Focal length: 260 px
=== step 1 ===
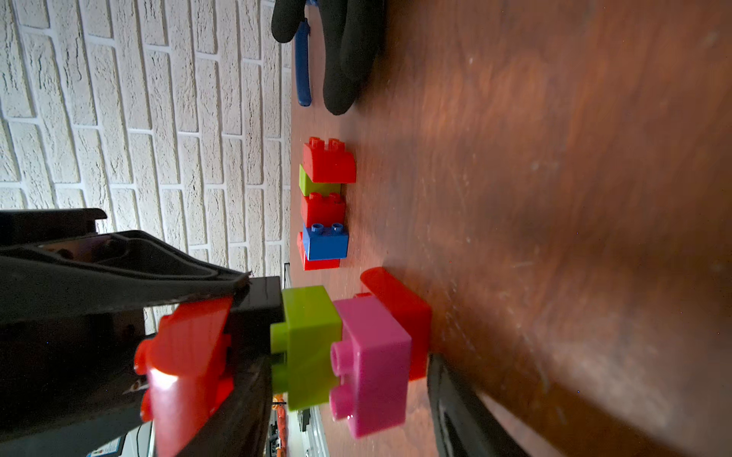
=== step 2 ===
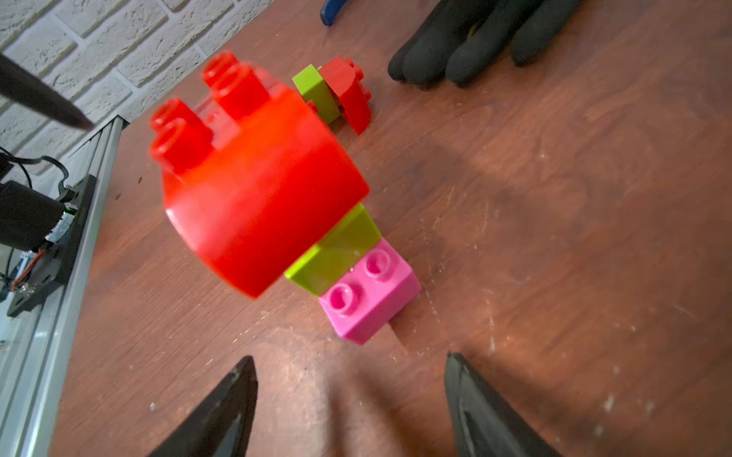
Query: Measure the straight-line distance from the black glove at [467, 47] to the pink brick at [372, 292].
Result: about 5.8 inches
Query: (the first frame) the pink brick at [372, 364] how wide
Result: about 1.0 inches
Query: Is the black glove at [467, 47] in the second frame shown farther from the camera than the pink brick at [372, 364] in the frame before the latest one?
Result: yep
